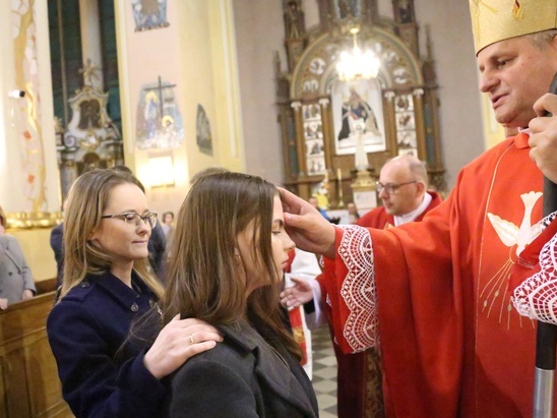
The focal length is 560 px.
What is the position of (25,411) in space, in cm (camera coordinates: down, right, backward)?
(134, -168, -369)

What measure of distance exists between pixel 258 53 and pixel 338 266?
13824mm

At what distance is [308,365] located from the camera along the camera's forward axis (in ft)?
13.0

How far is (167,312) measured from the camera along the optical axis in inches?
50.7

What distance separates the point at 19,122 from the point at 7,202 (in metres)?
0.85

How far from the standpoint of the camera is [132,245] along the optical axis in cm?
181

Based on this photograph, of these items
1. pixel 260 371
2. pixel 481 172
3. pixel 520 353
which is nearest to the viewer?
pixel 260 371

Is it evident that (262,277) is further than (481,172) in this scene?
No

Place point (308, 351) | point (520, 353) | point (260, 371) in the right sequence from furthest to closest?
point (308, 351), point (520, 353), point (260, 371)

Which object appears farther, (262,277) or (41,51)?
(41,51)

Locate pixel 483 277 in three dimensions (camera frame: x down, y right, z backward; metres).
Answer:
(0.19, 0.58, -1.60)

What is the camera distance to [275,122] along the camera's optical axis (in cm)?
1461

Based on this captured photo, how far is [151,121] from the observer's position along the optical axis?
1064 centimetres

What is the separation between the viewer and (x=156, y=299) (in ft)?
6.22

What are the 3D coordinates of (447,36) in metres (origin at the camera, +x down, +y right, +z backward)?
(-4.32, 4.23, -14.19)

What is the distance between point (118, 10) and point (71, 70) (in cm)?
430

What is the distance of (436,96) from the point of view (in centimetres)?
1403

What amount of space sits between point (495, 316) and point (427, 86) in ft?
43.1

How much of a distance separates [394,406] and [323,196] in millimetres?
10945

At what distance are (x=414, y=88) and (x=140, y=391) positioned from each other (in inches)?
535

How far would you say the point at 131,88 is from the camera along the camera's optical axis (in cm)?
1082

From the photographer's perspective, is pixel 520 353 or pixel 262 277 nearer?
pixel 262 277

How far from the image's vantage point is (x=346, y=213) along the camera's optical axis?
1244 cm
